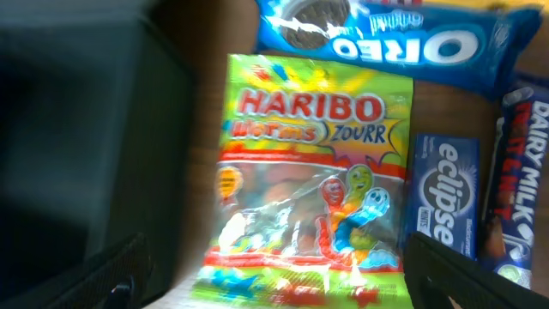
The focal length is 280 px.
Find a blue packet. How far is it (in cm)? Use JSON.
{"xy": [449, 45], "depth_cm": 17.4}
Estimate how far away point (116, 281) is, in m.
0.076
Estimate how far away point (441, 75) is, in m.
0.190
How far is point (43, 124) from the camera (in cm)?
26.5
